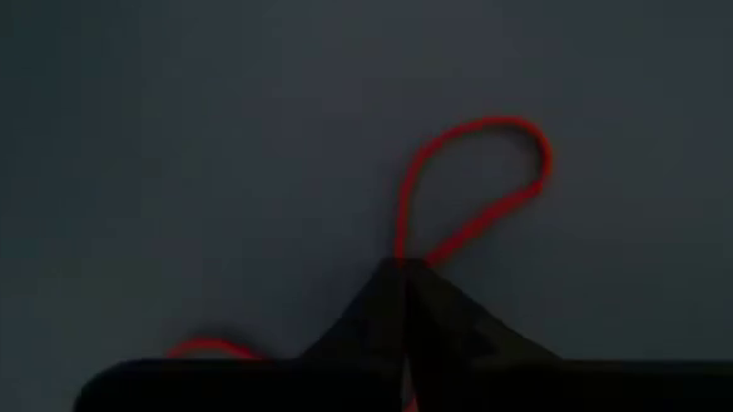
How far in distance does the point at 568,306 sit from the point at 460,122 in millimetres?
52

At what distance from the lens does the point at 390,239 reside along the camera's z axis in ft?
0.34

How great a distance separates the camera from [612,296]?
0.323 ft

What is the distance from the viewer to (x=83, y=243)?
11.5cm

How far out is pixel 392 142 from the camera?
0.339 feet

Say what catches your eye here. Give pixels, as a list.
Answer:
- red rubber band [475, 125]

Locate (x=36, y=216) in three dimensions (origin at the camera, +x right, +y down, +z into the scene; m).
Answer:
(-0.095, 0.003, 0.117)

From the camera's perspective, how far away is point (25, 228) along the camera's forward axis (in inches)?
4.61

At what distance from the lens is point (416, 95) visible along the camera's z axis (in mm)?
102

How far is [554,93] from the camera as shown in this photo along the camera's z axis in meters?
0.10

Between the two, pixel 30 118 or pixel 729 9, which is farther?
pixel 30 118

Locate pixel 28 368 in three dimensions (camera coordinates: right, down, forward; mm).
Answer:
(-100, 48, 119)

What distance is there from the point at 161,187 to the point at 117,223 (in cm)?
1.7

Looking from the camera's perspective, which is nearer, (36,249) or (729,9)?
(729,9)

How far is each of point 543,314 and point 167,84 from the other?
115 millimetres

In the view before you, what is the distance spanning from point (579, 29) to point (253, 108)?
0.272ft

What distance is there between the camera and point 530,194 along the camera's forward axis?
0.323 ft
